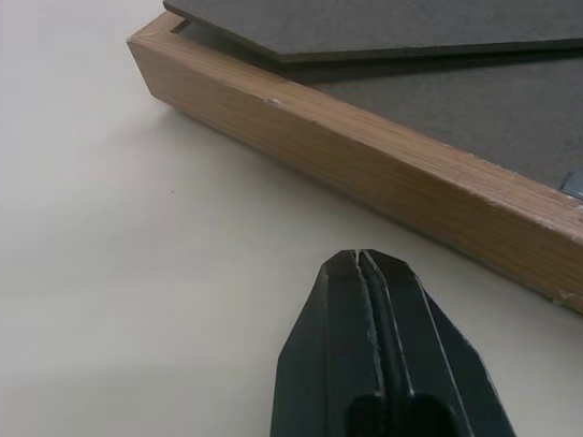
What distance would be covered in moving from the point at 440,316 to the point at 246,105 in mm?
71

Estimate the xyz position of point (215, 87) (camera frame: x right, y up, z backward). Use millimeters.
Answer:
(-20, 34, -113)

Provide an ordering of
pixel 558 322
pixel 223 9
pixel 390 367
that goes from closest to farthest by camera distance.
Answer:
pixel 390 367 < pixel 558 322 < pixel 223 9

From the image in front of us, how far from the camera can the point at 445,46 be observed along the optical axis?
10.7 centimetres

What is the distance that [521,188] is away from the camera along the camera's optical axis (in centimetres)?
8.1

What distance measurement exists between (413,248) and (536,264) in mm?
28

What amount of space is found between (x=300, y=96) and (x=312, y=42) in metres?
0.015

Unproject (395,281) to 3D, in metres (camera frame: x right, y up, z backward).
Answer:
(0.018, -0.011, -0.073)

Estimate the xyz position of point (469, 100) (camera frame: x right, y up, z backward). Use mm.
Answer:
(44, 29, -103)

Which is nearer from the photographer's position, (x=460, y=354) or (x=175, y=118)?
(x=460, y=354)

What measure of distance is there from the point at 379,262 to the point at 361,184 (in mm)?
27

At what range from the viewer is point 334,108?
0.325ft

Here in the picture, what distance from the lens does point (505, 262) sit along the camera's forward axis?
3.53 inches

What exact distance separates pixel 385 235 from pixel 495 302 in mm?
30

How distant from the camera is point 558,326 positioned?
0.293 feet

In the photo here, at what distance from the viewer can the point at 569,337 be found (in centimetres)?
8.9

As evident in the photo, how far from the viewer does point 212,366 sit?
0.309 feet

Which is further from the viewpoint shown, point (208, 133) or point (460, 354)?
point (208, 133)

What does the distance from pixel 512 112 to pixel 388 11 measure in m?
0.043

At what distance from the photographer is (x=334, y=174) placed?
0.105 metres

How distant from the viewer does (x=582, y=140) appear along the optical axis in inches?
3.68

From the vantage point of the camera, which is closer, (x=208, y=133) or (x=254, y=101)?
(x=254, y=101)

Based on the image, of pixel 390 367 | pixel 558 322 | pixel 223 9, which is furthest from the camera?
pixel 223 9
